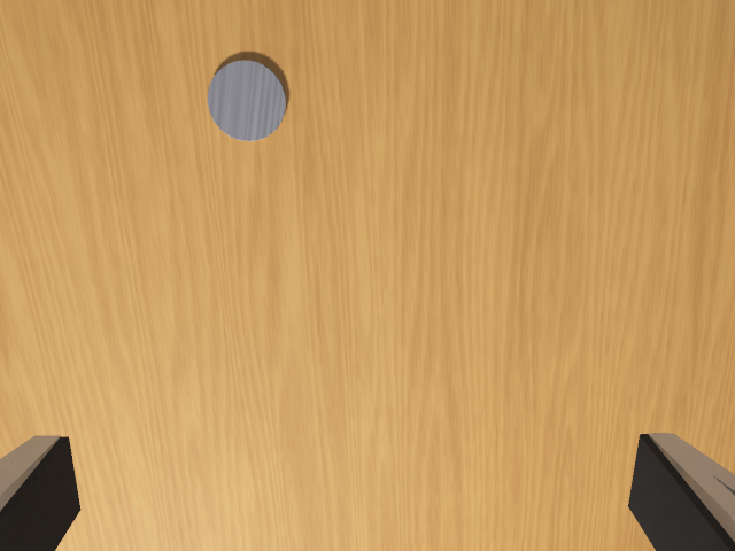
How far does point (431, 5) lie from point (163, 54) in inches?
3.32

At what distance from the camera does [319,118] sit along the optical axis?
20.0 centimetres

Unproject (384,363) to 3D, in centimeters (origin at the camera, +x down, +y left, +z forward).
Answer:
(3.2, -0.6, 22.7)

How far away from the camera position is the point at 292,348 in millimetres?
225

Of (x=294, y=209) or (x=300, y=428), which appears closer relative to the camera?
(x=294, y=209)

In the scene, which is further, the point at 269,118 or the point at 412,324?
the point at 412,324

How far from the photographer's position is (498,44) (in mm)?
193

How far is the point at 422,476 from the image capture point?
0.24 metres

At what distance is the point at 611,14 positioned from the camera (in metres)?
0.19

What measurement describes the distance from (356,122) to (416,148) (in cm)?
2.1

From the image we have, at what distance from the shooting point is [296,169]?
0.20m

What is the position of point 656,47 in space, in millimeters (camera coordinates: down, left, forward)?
(-71, -89, 193)

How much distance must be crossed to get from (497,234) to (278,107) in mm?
84

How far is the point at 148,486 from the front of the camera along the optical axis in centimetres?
24.3

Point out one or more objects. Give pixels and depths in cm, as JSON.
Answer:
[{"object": "coin", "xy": [246, 100], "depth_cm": 19.7}]

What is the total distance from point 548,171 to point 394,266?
6.0cm

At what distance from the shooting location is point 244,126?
0.20 m

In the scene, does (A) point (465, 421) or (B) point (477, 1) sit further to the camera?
(A) point (465, 421)
